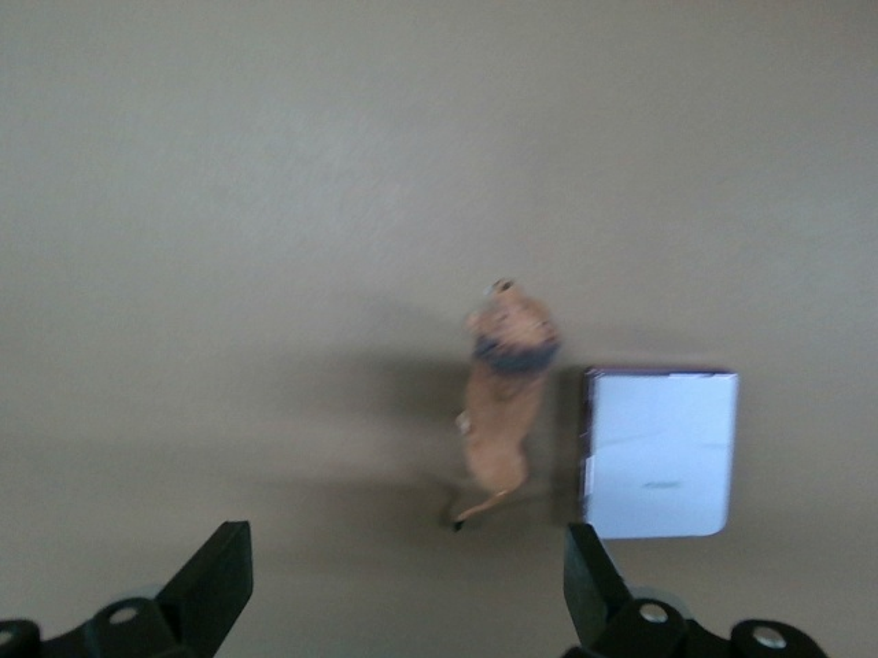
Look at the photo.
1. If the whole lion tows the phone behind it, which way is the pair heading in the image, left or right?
left
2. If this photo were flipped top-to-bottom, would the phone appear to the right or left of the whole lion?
right
